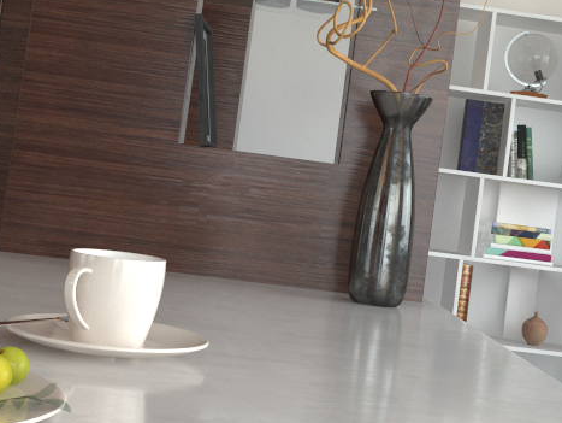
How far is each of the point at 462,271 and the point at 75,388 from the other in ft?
12.8

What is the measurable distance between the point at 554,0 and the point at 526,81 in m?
0.49

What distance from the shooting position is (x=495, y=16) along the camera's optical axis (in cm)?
449

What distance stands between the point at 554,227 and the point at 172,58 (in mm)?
3322

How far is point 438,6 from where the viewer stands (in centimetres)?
184

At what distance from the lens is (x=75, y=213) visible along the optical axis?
6.00ft

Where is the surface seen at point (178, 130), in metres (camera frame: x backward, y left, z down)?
(-1.83, 0.17, -0.14)

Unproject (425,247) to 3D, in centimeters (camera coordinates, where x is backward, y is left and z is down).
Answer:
(-185, -25, 6)

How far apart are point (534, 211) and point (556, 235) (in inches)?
6.3

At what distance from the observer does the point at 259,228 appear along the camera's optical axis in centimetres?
184

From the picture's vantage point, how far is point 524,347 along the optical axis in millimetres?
4540

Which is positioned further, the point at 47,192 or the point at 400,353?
the point at 47,192

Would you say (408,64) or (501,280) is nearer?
(408,64)

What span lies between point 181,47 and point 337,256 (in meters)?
0.45

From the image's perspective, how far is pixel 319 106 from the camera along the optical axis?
4.80m

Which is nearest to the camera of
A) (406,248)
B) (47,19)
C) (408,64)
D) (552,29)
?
(408,64)

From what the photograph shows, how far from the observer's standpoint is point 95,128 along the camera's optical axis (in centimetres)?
183

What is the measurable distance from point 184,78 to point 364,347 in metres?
0.78

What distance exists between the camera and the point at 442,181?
15.8 ft

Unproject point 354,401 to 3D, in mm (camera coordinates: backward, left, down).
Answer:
(-873, -60, 154)

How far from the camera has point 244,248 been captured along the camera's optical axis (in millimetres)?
1839

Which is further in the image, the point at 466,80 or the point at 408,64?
the point at 466,80

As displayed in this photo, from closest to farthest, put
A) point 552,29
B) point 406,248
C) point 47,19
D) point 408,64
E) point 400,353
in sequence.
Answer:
1. point 400,353
2. point 408,64
3. point 47,19
4. point 552,29
5. point 406,248
